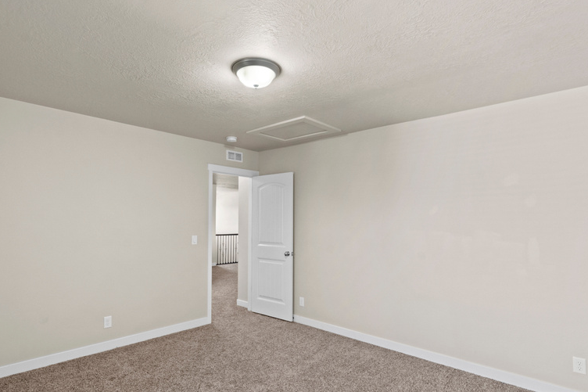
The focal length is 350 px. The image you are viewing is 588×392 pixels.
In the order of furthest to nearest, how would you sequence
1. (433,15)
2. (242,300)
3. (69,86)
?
1. (242,300)
2. (69,86)
3. (433,15)

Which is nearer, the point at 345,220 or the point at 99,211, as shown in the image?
the point at 99,211

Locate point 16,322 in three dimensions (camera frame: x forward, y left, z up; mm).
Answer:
(3015, 2535, -1154)

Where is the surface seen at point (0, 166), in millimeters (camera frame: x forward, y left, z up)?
(3015, 2639, 265)

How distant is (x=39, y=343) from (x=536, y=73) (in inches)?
188

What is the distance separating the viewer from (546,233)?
3012 mm

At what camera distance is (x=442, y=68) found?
2.55 m

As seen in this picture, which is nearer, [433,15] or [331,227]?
[433,15]

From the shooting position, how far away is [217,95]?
9.83 feet

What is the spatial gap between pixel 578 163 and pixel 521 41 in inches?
52.1

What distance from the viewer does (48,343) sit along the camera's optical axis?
321cm

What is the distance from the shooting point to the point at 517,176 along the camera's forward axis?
10.4ft

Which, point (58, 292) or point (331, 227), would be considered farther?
point (331, 227)

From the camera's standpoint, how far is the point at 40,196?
10.6 ft

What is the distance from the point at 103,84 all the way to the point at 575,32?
3180mm

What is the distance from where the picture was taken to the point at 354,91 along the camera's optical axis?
9.70ft

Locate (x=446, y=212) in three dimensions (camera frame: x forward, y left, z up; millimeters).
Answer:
(3578, -1523, -171)

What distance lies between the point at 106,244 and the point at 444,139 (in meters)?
3.73

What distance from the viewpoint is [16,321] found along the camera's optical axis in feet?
9.89

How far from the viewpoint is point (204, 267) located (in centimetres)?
462

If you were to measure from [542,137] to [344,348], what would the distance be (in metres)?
2.77

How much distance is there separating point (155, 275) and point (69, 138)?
5.79 ft

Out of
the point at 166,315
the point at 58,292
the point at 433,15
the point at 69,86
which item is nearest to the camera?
the point at 433,15
